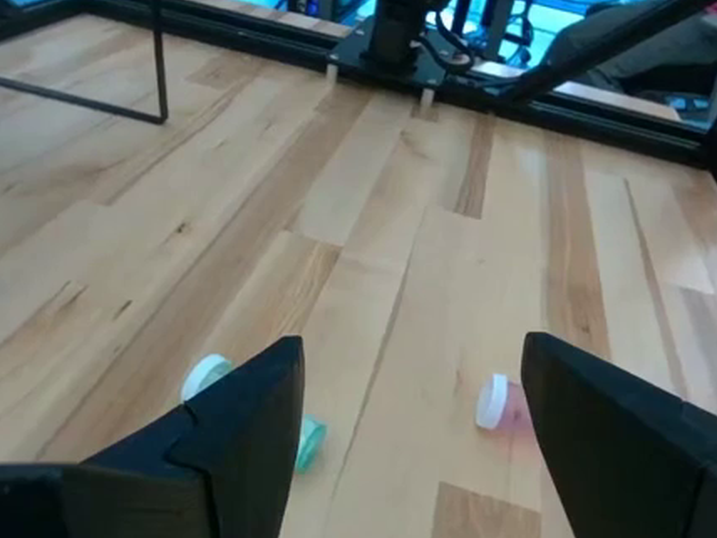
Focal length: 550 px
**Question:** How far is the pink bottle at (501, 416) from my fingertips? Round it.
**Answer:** 7 inches

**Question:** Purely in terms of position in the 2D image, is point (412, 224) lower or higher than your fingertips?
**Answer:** higher

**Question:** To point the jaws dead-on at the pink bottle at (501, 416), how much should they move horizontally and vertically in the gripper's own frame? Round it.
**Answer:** 2 inches to the right and 4 inches down

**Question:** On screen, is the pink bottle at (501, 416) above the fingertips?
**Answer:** no

